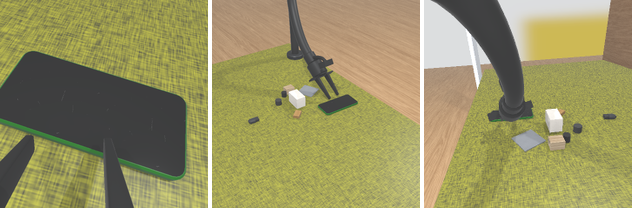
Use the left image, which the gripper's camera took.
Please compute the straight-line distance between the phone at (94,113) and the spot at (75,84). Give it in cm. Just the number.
3.2
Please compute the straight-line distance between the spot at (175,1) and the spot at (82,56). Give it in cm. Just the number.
18.4
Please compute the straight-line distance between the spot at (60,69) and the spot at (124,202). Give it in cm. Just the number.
12.5
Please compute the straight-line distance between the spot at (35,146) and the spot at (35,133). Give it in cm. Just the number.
0.9
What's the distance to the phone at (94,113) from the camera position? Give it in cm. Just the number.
15.0
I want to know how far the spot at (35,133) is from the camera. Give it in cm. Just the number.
13.6
